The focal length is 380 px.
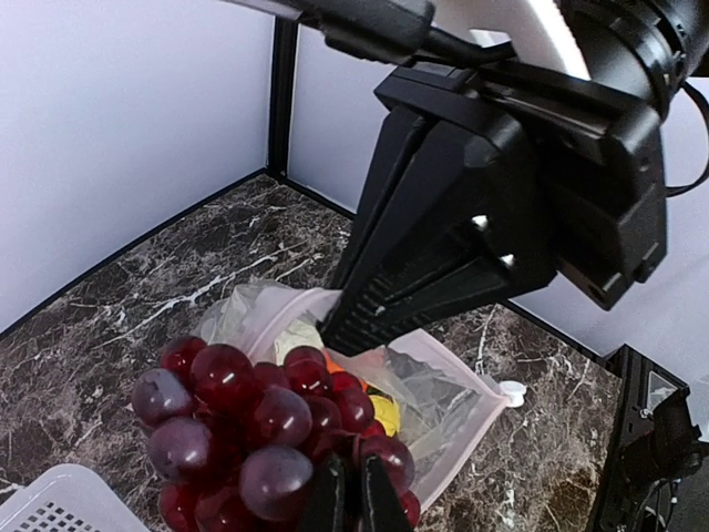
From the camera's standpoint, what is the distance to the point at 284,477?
0.075 m

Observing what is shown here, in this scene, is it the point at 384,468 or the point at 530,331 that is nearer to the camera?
the point at 384,468

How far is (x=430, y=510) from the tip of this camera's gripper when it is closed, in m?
0.300

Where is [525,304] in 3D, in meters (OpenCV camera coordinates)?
(0.305, 0.062, 0.590)

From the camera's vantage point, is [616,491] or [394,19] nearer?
[394,19]

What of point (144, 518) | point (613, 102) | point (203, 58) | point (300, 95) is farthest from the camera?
point (300, 95)

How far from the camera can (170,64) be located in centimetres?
44.0

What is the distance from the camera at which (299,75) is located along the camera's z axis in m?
0.609

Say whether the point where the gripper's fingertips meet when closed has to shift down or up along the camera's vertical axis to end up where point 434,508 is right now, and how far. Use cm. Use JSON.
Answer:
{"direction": "down", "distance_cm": 18.3}

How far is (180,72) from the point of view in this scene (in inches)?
18.15

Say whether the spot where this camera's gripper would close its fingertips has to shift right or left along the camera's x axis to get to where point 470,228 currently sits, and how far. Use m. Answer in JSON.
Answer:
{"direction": "right", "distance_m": 0.034}

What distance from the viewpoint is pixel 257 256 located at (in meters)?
0.530

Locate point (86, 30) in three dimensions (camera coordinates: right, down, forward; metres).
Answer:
(-0.303, -0.278, 0.313)

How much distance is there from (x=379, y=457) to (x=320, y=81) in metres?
0.625

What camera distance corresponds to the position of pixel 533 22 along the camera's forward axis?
2.58 inches

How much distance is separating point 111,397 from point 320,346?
34.9 cm

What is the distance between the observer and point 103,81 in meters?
0.372

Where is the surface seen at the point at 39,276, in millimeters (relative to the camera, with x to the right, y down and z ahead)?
(-426, 13, 411)

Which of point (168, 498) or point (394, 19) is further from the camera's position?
point (168, 498)

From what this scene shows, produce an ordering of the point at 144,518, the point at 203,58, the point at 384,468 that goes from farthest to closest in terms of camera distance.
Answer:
the point at 203,58
the point at 144,518
the point at 384,468

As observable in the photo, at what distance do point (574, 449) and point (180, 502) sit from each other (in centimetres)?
45.8

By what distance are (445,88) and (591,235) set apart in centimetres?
5.7

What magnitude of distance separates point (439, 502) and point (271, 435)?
0.320 m

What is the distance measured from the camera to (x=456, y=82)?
0.312ft

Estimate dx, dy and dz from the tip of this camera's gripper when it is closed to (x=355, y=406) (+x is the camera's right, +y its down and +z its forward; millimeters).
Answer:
(1, -12, 18)

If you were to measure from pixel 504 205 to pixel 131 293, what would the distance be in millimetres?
487

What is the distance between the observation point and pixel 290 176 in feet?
2.490
